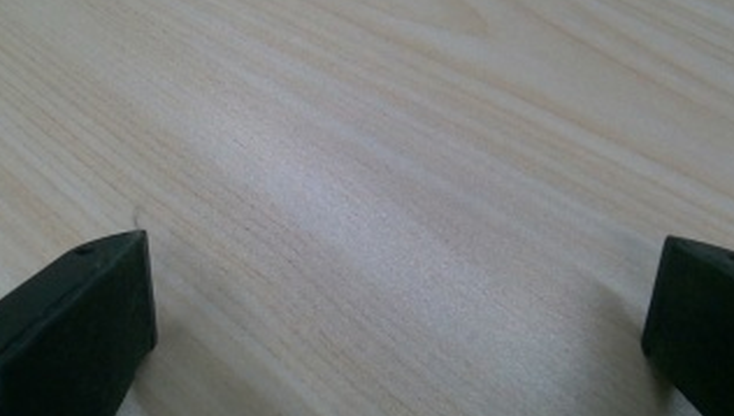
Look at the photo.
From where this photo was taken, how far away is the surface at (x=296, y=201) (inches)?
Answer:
4.4in.
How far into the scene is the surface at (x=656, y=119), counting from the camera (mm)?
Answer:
125mm.
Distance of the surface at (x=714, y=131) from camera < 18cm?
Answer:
Yes.
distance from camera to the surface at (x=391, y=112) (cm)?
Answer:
12.3cm.
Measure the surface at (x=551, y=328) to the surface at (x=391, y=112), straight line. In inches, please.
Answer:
2.4in.
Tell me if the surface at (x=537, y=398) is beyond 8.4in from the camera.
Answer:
No.
